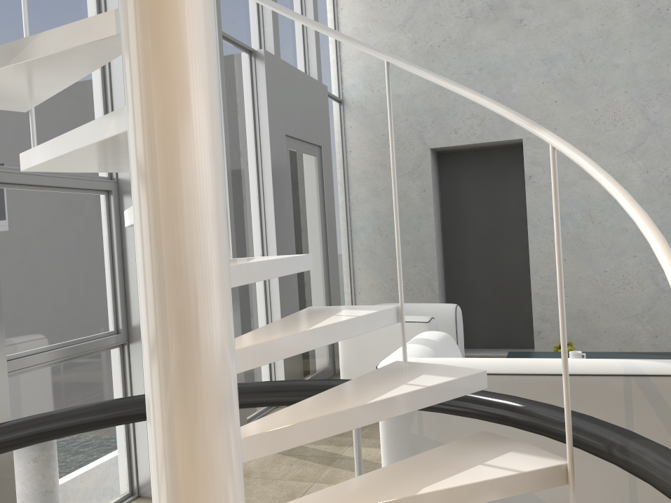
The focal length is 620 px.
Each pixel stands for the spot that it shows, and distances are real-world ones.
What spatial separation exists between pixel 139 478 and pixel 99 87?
1.99 meters

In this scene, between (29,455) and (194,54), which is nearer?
(194,54)

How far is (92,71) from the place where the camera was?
1.67 m

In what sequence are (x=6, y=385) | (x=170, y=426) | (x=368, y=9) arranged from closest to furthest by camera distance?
(x=170, y=426) < (x=6, y=385) < (x=368, y=9)

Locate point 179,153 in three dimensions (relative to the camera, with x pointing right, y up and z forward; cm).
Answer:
(-32, 20, 128)

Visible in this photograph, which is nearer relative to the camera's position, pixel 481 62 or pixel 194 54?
pixel 194 54

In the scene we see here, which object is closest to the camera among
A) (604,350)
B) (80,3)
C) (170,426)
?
(170,426)

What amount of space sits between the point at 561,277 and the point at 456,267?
4.95 m

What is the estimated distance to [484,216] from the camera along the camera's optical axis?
645 centimetres

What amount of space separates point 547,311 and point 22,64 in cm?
530

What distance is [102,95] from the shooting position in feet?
10.2

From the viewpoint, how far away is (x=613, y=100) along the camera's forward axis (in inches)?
223

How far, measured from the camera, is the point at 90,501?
9.57 ft

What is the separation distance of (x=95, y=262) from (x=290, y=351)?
1.71 metres

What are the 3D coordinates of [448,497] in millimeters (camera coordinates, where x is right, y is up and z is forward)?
(288, -626, 1585)

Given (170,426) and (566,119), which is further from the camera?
(566,119)

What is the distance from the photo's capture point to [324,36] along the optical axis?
6.23 meters

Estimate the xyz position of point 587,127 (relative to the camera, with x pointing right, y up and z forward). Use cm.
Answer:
(235, 115, 575)

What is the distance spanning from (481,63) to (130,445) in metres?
4.74

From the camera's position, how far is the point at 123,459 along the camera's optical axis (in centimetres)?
314

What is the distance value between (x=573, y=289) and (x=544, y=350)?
2.13 ft

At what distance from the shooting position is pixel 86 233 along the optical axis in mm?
2976

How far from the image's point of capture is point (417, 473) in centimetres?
169
